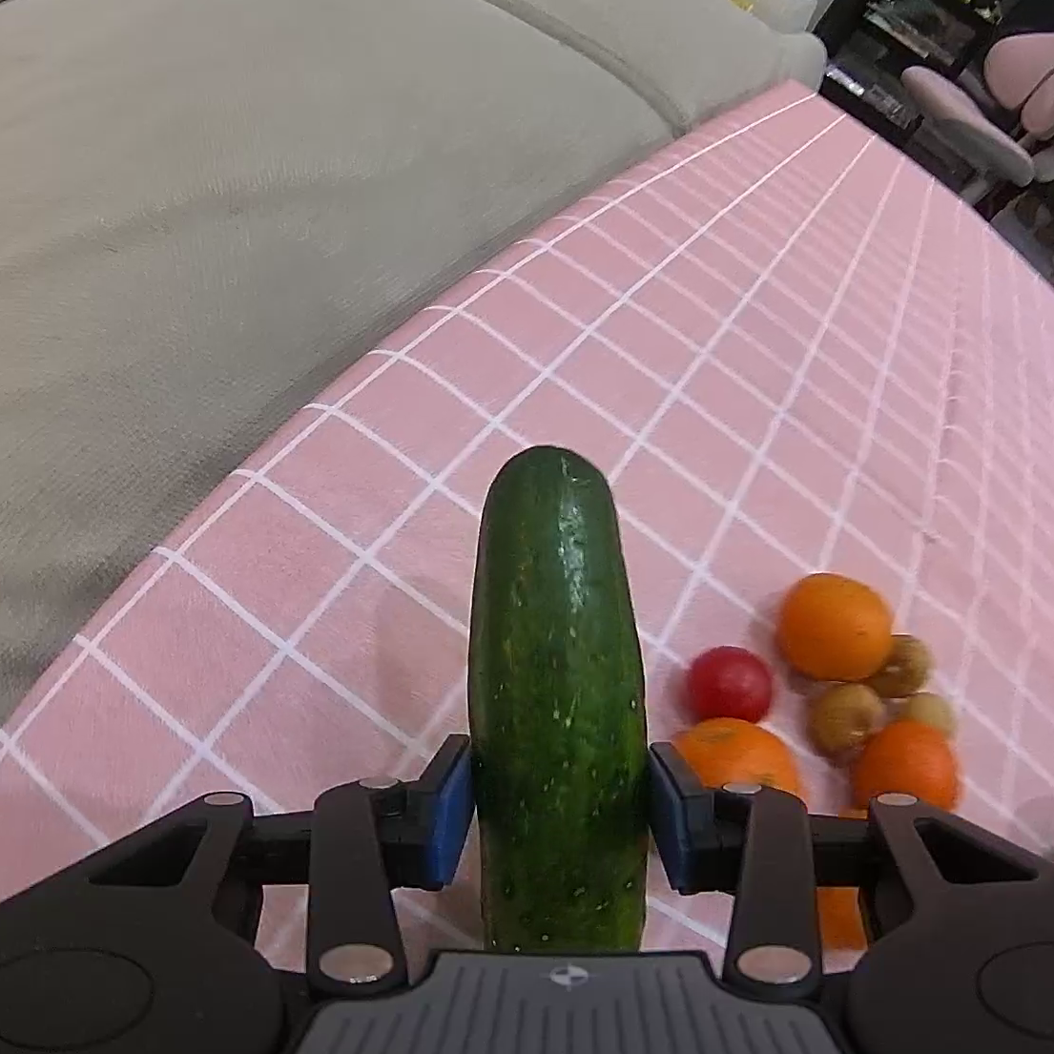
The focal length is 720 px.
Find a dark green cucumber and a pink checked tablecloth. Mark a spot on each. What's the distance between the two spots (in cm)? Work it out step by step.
Dark green cucumber: at (555, 685), depth: about 13.0 cm
Pink checked tablecloth: at (754, 380), depth: about 31.6 cm
Gap across the image: about 14.5 cm
Depth gap = 31.6 - 13.0 = 18.6 cm
Total distance = sqrt(gap across the image^2 + depth gap^2) = sqrt(14.5^2 + 18.6^2) = 23.6 cm
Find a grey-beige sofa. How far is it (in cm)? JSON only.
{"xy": [134, 189], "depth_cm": 22.8}
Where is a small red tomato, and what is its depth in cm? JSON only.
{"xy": [729, 682], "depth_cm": 20.7}
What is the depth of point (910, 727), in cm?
21.6
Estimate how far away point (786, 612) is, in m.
0.234
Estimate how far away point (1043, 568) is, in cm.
35.9
